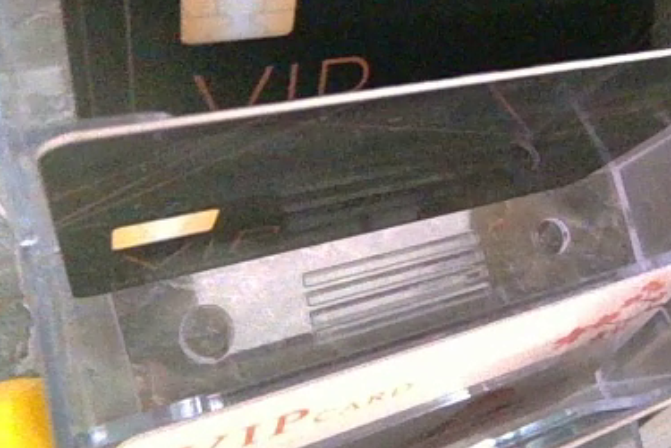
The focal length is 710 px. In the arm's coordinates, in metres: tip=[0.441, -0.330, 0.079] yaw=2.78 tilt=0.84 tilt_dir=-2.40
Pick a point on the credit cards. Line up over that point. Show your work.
Credit cards: at (374, 405)
Spot straight below the gripper: (407, 394)
Error right in the picture ≈ -0.002 m
Error up in the picture ≈ -0.002 m
Picture right, in the arm's axes = (cos(yaw), sin(yaw)) = (cos(2.78), sin(2.78)) = (-0.935, 0.354)
Picture up, in the arm's axes = (-sin(yaw), cos(yaw)) = (-0.354, -0.935)
Move = error right × picture right + error up × picture up = -0.002 × (-0.935, 0.354) + (-0.002) × (-0.354, -0.935) = (0.003, 0.001) m
Target = tip + move = (0.441, -0.330) + (0.003, 0.001) = (0.444, -0.329) m
Length of the move = √(0.003² + 0.001²) = 0.003 m
Lined up before the move (within 0.02 m)? 0.003 < 0.02, so yes
